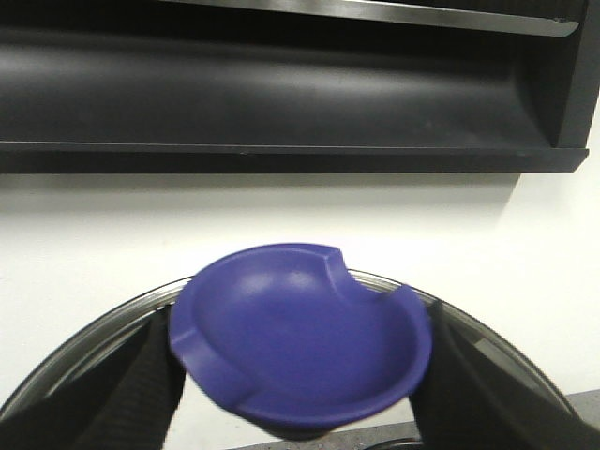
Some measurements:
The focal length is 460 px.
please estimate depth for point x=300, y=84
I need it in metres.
approximately 0.383 m
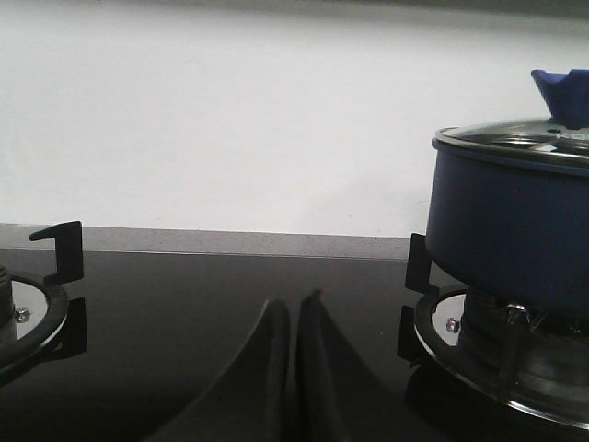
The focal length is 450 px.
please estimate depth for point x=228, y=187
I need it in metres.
approximately 0.559 m
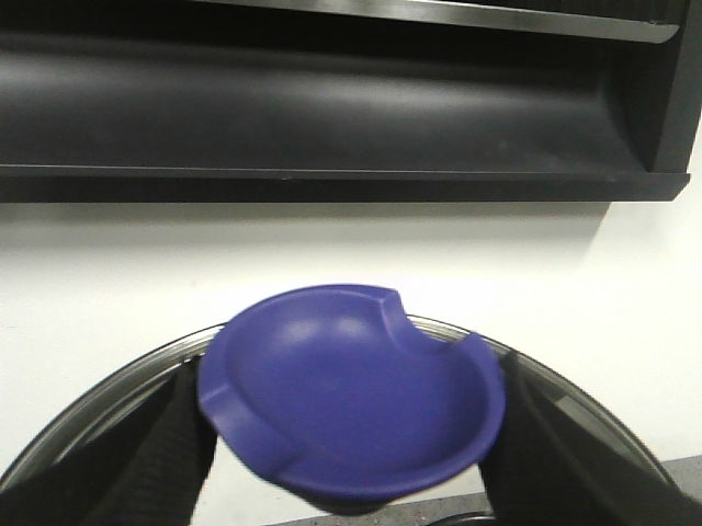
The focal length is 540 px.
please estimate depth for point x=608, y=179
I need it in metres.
approximately 0.414 m
